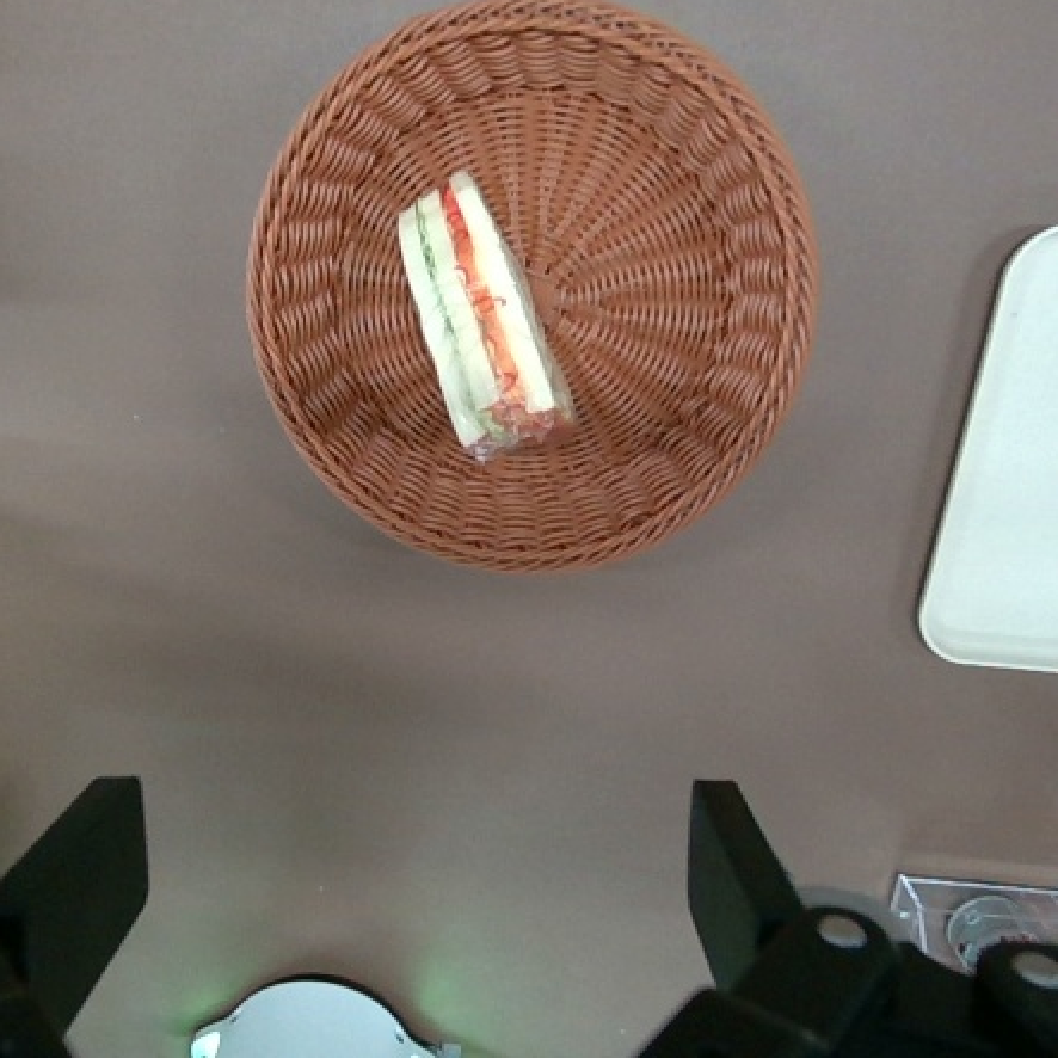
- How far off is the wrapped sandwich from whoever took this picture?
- 42.2 centimetres
